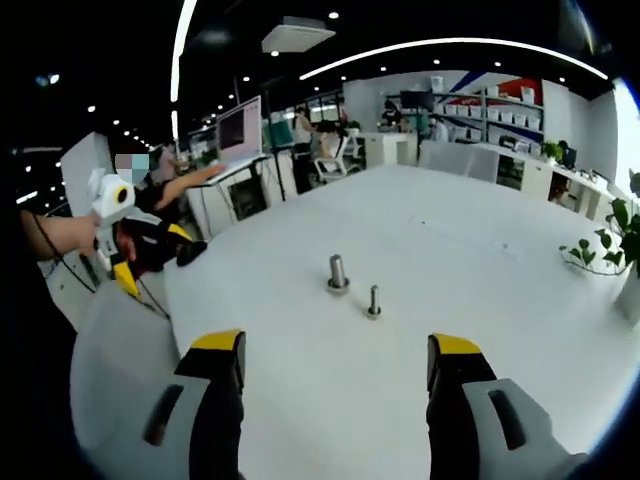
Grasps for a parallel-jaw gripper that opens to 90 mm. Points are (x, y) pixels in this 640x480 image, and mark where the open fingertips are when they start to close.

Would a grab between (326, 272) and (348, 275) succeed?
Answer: Yes

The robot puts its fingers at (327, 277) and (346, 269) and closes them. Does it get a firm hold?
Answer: Yes

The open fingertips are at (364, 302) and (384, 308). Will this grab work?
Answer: Yes

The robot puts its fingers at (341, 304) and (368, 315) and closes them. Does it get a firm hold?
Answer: No

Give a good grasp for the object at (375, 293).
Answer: [[363, 301], [384, 309]]

